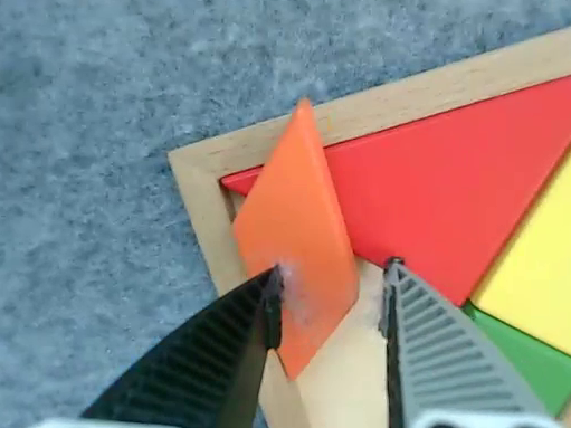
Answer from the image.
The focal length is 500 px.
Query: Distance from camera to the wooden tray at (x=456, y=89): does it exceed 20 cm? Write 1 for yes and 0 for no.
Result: 0
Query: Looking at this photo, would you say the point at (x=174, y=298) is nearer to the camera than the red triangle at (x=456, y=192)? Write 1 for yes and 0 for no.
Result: 0
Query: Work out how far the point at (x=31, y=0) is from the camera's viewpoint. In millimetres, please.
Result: 120 mm
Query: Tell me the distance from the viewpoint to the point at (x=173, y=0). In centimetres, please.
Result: 11.8 cm
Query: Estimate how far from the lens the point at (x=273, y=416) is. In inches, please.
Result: 5.5 in
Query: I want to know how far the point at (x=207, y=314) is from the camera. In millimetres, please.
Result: 106 mm
